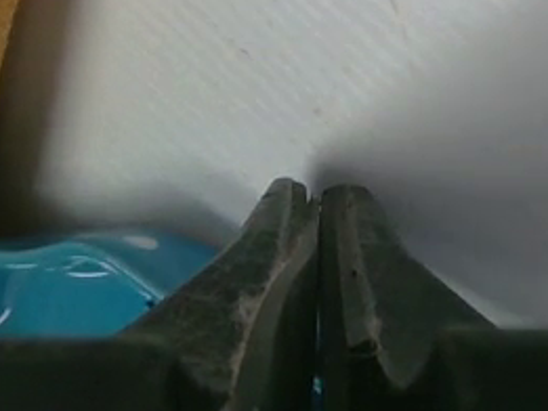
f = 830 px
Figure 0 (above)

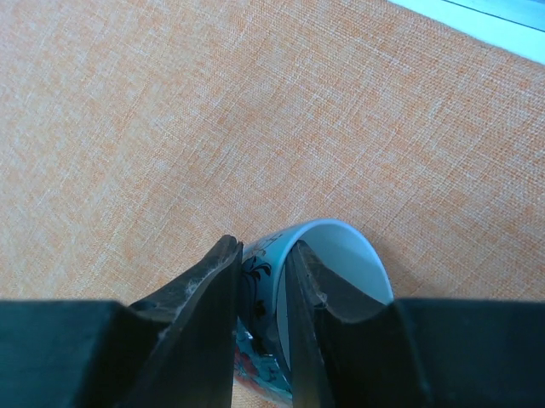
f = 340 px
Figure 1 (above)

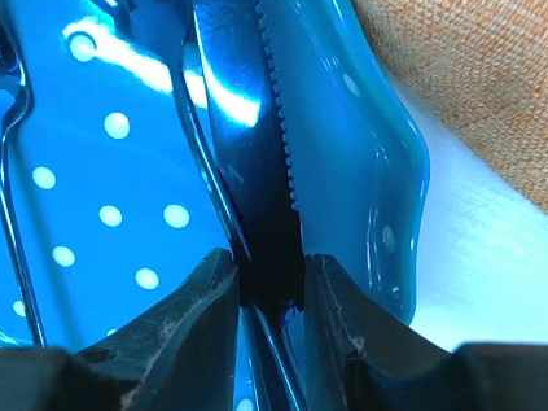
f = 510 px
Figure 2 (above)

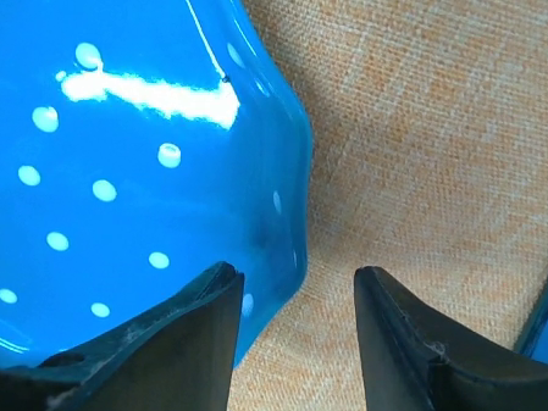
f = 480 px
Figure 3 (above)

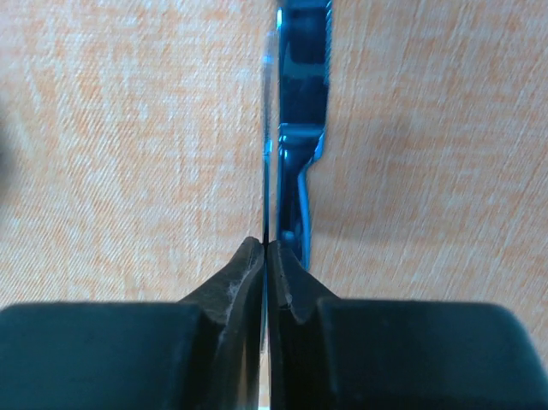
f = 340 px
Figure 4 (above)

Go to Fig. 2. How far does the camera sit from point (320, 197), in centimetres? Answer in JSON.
{"result_cm": 15.3}
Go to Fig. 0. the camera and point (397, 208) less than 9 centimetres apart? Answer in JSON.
{"result": false}
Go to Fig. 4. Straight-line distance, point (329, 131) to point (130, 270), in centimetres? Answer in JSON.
{"result_cm": 12.7}
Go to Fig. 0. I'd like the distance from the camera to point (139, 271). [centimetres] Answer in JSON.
{"result_cm": 16.7}
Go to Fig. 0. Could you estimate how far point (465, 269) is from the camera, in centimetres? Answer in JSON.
{"result_cm": 14.4}
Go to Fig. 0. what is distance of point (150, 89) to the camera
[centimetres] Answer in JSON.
{"result_cm": 16.5}
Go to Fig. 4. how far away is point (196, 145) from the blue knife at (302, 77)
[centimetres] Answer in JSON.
{"result_cm": 5.3}
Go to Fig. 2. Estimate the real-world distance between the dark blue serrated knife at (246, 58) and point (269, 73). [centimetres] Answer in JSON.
{"result_cm": 0.6}
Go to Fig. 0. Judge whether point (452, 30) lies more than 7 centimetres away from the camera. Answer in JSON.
{"result": true}
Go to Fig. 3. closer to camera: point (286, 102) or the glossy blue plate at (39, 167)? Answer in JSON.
{"result": "point (286, 102)"}
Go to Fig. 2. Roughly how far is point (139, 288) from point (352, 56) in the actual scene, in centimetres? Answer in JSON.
{"result_cm": 10.8}
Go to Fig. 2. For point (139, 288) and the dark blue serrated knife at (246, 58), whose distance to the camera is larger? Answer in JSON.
{"result": "point (139, 288)"}
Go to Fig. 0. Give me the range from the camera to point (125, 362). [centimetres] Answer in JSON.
{"result_cm": 3.5}
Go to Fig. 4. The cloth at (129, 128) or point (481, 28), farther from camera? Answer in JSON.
{"result": "cloth at (129, 128)"}
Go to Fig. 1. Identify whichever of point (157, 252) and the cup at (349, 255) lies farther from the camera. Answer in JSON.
{"result": "point (157, 252)"}
